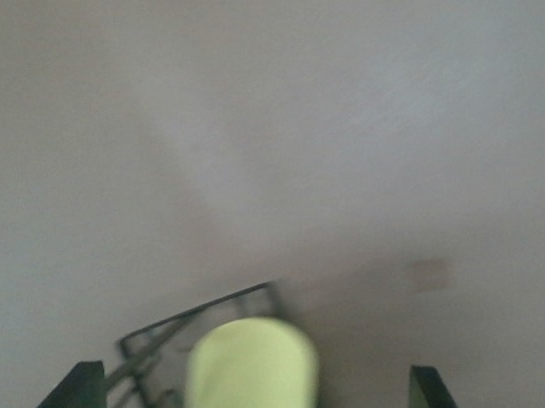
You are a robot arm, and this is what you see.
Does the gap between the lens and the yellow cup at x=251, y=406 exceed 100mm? Yes
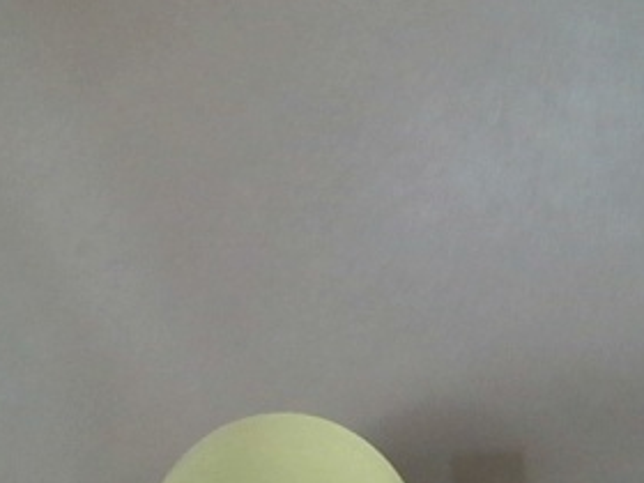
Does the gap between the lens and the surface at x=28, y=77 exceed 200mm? Yes
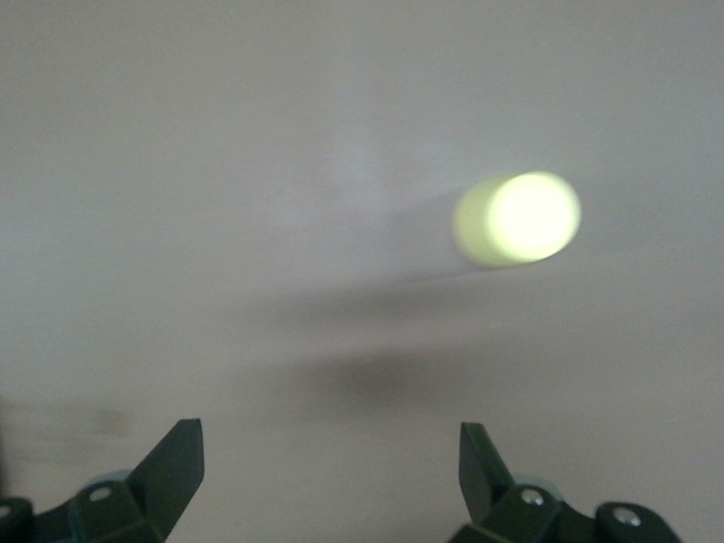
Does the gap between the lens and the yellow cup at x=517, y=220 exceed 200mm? Yes
